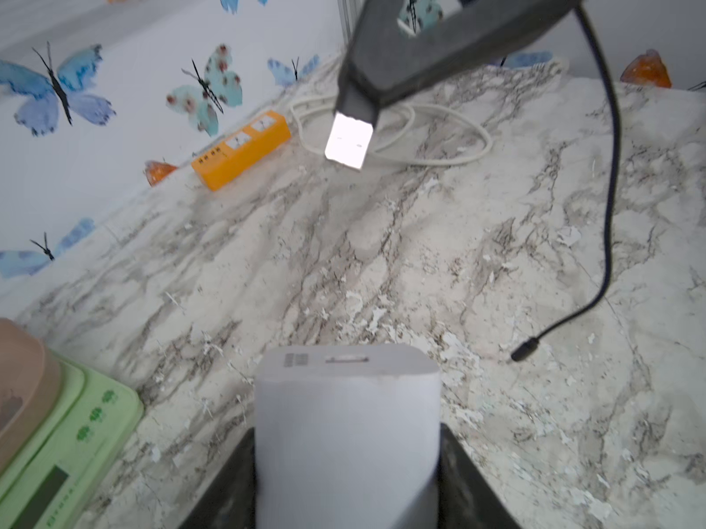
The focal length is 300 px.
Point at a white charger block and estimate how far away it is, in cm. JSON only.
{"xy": [348, 404], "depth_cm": 7.0}
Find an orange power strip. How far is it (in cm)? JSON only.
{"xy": [251, 144], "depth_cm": 45.8}
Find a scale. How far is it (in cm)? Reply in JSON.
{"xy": [39, 494], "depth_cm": 23.1}
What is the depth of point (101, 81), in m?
0.427
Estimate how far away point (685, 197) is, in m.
0.303
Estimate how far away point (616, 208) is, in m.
0.310
